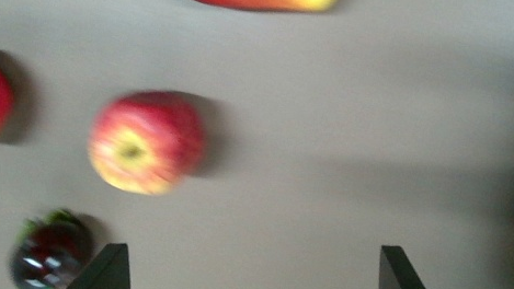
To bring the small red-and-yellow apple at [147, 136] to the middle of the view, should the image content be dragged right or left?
right
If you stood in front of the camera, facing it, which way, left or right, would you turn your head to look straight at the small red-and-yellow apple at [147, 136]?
right
